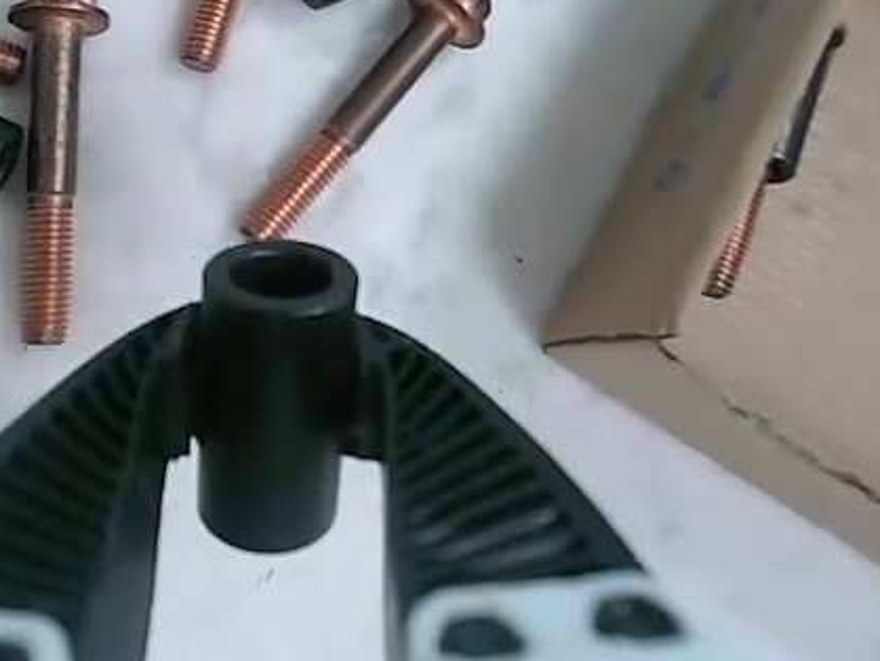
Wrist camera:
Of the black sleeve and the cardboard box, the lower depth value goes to the black sleeve.
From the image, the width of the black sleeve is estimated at 2.2 cm.
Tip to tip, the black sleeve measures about 4.2 cm.
